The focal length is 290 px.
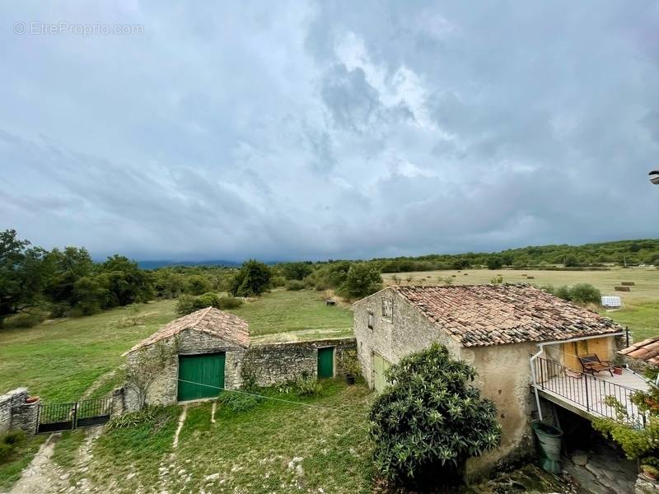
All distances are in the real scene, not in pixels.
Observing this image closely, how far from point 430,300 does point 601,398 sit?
5.22m

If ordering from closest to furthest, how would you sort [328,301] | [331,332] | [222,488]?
1. [222,488]
2. [331,332]
3. [328,301]

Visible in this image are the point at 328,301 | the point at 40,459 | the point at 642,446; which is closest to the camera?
the point at 642,446

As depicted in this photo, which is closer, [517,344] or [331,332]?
[517,344]

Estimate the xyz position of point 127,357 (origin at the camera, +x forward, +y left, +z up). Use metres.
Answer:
(12.26, 8.68, -4.75)

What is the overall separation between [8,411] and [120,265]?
5317 cm

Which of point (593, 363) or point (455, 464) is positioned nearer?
point (455, 464)

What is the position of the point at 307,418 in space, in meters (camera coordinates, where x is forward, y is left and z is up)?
(11.71, 0.89, -7.04)

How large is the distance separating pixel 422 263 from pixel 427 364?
66.7 meters

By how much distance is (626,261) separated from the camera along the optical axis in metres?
49.5

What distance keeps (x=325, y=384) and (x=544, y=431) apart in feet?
30.6

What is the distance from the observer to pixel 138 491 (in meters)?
8.13

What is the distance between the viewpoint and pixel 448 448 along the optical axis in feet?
22.3

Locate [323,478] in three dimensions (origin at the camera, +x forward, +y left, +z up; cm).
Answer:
(824, 18, -669)

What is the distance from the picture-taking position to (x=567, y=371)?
30.0ft

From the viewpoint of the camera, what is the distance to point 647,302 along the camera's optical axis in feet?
92.1

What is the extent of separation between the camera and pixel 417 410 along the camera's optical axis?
7.35 m

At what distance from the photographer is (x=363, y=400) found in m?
13.1

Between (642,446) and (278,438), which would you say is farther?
(278,438)

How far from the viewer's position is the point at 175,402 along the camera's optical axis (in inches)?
507

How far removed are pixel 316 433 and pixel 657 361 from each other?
32.0 ft

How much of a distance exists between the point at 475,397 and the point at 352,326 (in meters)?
19.0

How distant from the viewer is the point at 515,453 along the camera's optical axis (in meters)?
8.34
